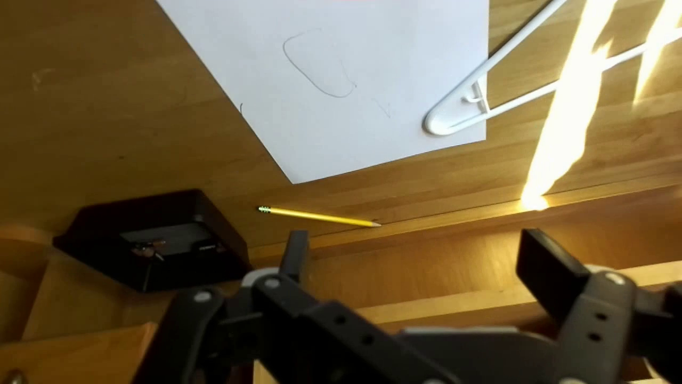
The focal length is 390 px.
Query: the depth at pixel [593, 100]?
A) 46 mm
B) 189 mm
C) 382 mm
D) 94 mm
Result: C)
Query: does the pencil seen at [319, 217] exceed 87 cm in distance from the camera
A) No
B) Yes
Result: A)
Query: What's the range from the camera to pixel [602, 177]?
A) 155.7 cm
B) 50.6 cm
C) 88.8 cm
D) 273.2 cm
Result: B)
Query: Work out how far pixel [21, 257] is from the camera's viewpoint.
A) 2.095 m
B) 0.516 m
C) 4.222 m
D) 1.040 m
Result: B)
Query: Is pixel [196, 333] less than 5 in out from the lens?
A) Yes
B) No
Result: A)
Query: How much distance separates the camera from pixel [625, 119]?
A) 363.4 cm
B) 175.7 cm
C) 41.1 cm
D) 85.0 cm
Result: C)
